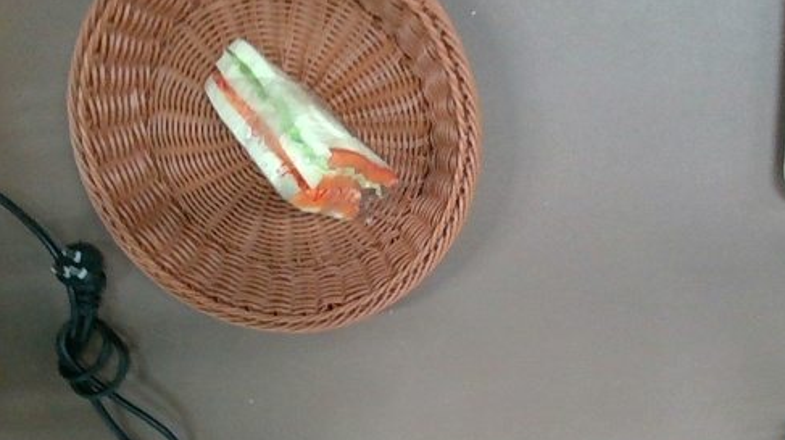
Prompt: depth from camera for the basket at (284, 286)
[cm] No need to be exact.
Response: 51 cm

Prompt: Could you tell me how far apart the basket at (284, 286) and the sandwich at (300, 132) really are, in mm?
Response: 160 mm

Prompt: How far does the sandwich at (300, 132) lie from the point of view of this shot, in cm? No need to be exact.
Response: 39 cm

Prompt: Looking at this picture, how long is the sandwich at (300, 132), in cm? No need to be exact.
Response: 14 cm

